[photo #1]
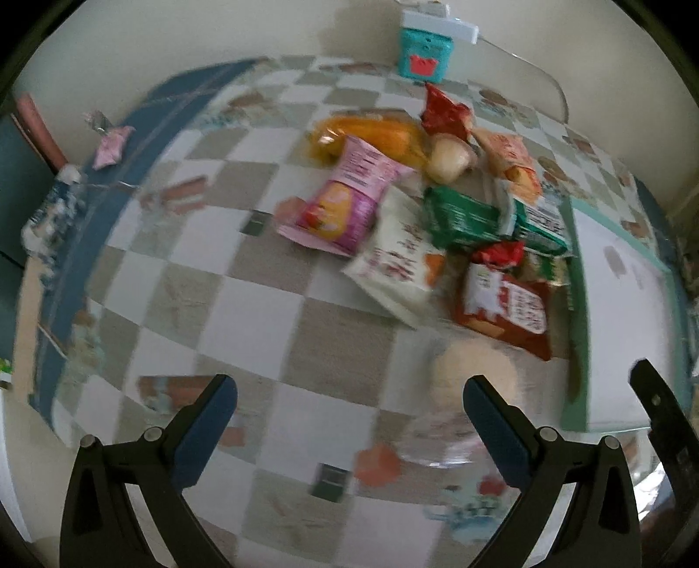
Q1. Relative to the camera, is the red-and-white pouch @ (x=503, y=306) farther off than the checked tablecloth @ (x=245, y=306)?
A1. no

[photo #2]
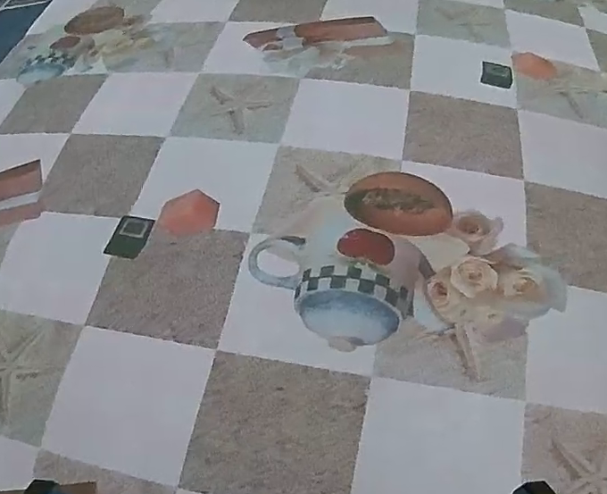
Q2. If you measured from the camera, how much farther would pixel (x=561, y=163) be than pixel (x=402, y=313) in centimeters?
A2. 4.8 centimeters

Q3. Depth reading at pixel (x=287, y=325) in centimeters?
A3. 23.1 centimeters

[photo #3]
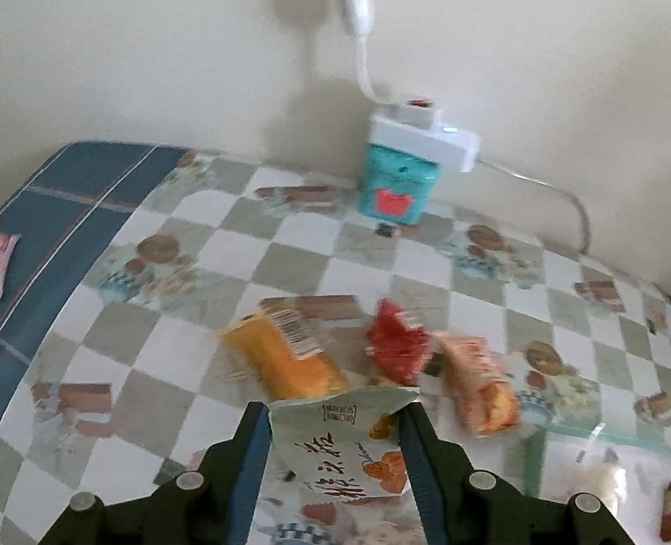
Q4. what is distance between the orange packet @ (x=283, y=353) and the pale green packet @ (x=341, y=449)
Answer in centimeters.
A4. 15.0 centimeters

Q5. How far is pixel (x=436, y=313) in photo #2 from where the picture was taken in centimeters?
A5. 23.0 centimeters

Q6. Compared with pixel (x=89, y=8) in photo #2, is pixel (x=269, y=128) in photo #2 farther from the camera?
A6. no

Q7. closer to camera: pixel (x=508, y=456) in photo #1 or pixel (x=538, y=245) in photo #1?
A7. pixel (x=508, y=456) in photo #1

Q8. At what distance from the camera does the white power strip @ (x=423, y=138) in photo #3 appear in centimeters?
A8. 35.4 centimeters

